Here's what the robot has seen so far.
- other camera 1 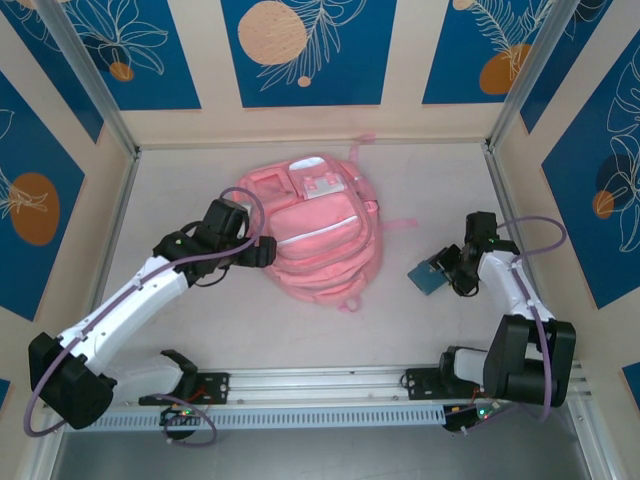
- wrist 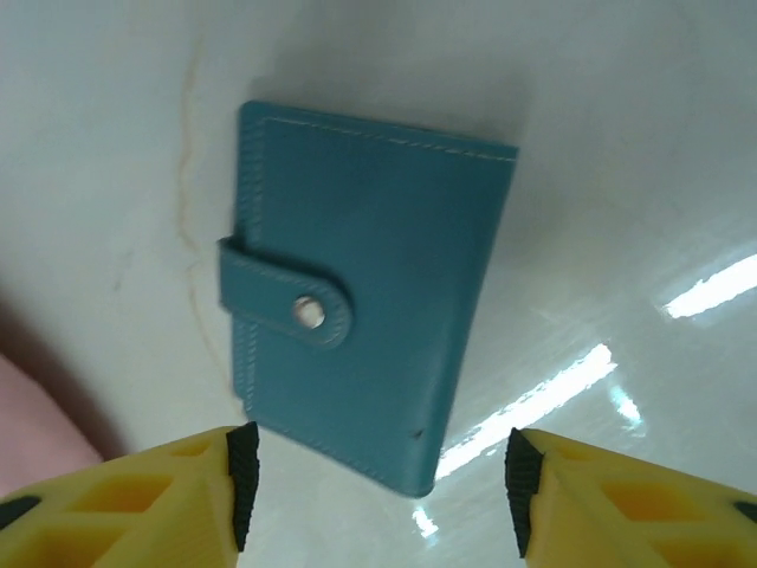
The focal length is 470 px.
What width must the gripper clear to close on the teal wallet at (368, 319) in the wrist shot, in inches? 3.0 inches
